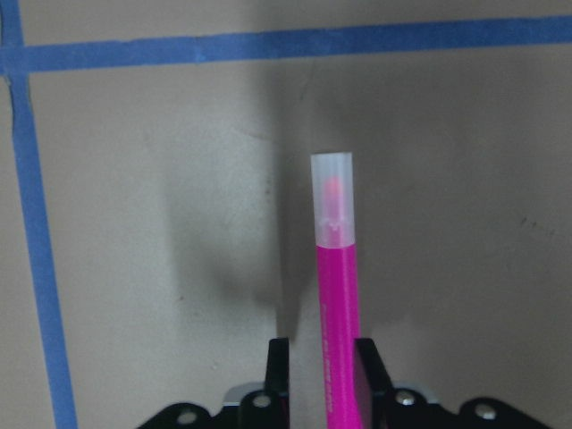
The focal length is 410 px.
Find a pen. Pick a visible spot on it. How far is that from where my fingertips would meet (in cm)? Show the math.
Where the fingertips would meet: at (320, 364), depth: about 16.0 cm
Pen: at (332, 180), depth: about 16.1 cm
Ahead = object depth - fingertip depth = 16.1 - 16.0 = 0.1 cm
Right of the fingertips: about 0.5 cm
Down from the fingertips: about -7.1 cm
Straight-line distance = sqrt(ahead^2 + right^2 + down^2) = sqrt(0.1^2 + 0.5^2 + (-7.1)^2) = 7.1 cm
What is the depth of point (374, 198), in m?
0.17
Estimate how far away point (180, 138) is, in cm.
16.5
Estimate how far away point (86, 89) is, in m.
0.16
